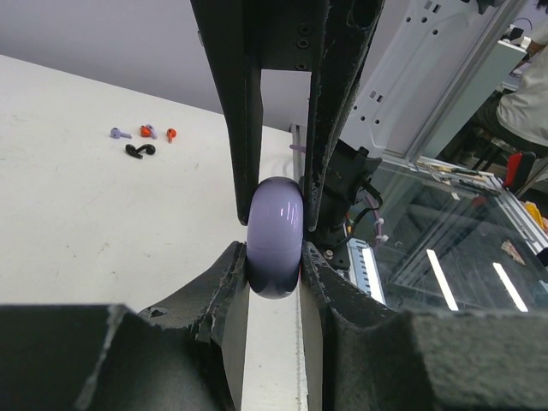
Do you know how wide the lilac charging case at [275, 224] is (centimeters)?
About 2.0 cm
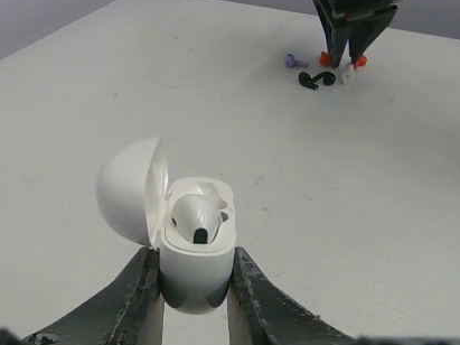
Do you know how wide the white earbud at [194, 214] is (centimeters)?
About 1.4 cm
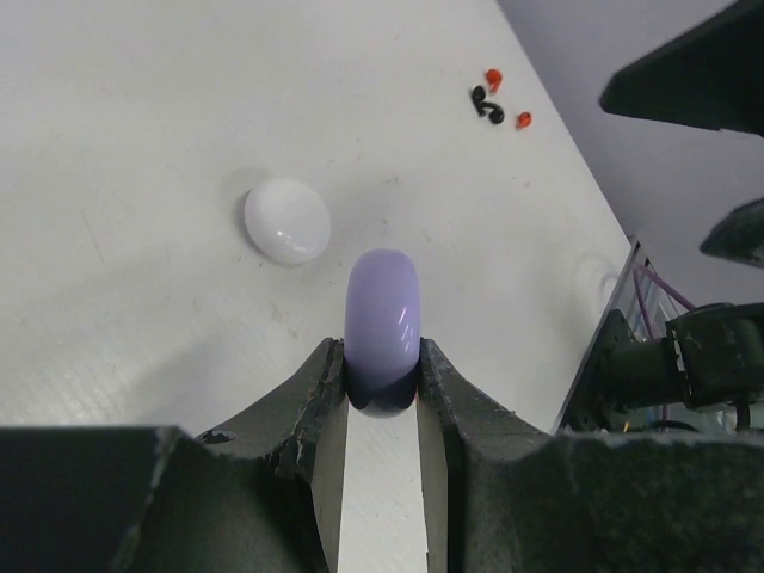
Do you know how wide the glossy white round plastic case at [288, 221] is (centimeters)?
About 4.7 cm
